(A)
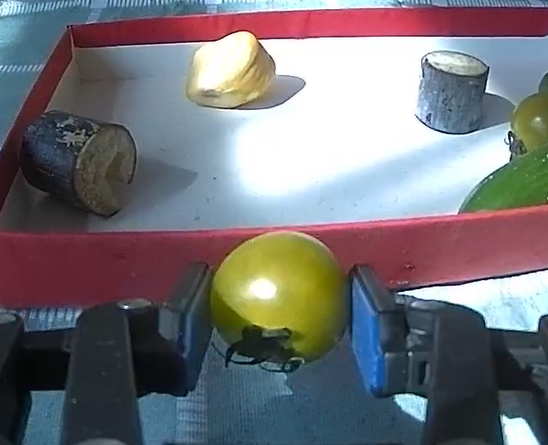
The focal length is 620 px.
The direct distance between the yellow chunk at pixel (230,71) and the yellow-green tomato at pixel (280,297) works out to 18.5 centimetres.
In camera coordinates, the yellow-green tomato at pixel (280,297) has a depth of 13.1 centimetres.
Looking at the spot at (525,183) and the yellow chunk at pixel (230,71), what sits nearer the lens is the spot at (525,183).
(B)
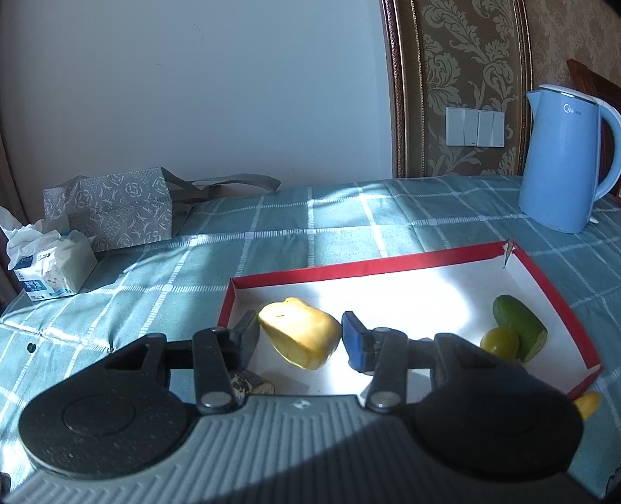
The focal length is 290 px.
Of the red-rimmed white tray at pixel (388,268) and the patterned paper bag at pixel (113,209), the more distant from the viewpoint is the patterned paper bag.
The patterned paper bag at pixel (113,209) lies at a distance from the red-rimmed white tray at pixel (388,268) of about 43.6 centimetres.
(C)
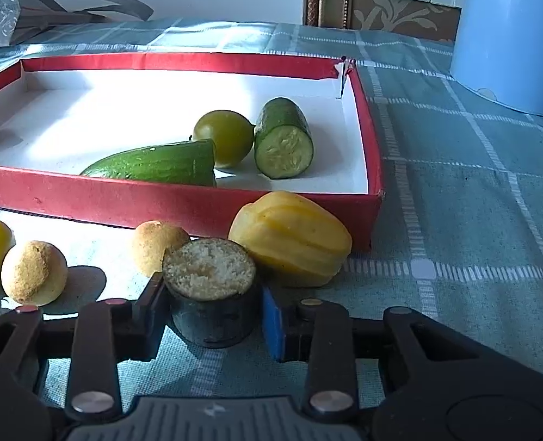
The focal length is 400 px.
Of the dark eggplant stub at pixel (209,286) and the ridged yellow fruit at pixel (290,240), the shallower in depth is the dark eggplant stub.
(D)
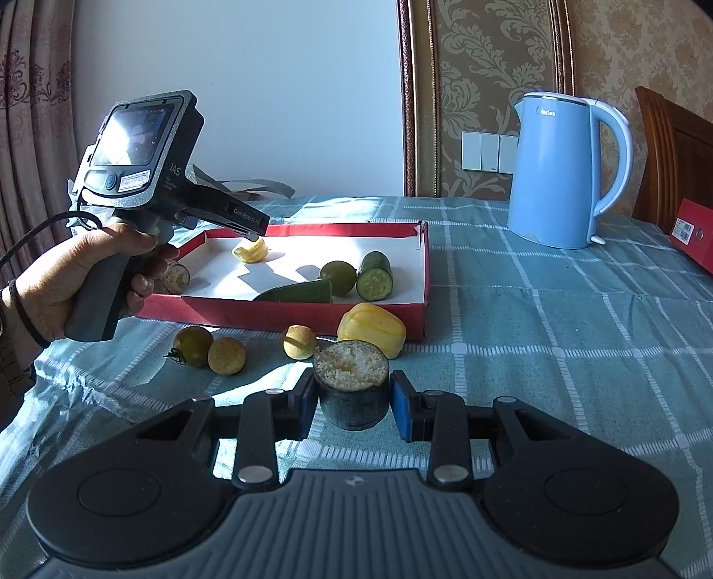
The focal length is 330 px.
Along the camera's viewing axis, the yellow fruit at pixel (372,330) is 23.3 centimetres out.
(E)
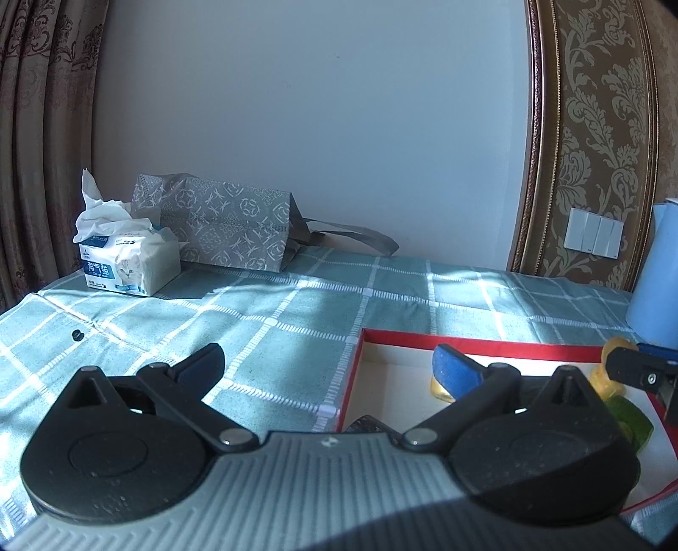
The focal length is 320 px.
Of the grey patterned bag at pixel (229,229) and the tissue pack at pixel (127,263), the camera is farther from the grey patterned bag.
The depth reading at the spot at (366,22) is 55.1 centimetres.
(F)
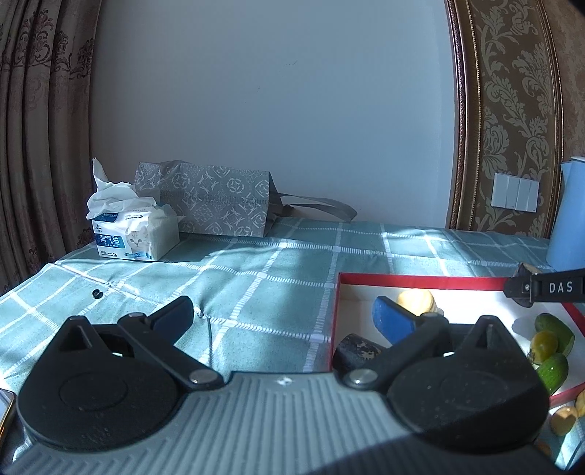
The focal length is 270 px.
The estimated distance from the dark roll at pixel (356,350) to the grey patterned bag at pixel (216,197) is 38.5 centimetres.
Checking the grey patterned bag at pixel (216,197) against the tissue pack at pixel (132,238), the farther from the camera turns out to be the grey patterned bag.
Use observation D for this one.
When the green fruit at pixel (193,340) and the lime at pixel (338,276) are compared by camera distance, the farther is the lime.
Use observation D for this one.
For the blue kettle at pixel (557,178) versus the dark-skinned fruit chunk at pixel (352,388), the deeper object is the blue kettle.
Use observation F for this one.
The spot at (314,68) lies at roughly 63.7 centimetres from the camera.
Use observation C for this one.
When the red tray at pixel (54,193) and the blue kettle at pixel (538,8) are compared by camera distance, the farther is the blue kettle.
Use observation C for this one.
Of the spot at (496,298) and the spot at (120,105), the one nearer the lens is the spot at (496,298).
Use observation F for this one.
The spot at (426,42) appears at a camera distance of 52.5 centimetres.
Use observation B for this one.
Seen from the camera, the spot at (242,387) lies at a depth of 17.3 centimetres.
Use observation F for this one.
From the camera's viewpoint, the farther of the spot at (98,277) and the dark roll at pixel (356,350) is the spot at (98,277).
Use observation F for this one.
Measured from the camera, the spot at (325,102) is 65.9 centimetres away.
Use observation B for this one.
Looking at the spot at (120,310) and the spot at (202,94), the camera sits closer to the spot at (120,310).
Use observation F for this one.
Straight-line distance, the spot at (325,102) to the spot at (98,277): 65.0 centimetres.
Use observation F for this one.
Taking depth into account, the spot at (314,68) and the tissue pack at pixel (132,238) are 61.0 centimetres apart.
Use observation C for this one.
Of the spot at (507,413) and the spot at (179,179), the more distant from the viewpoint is the spot at (179,179).
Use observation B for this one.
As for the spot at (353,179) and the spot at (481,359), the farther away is the spot at (353,179).
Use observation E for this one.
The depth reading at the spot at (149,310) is 33.7 centimetres.
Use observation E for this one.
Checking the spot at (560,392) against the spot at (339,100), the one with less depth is the spot at (560,392).
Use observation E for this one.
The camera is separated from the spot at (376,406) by 23.1 centimetres.
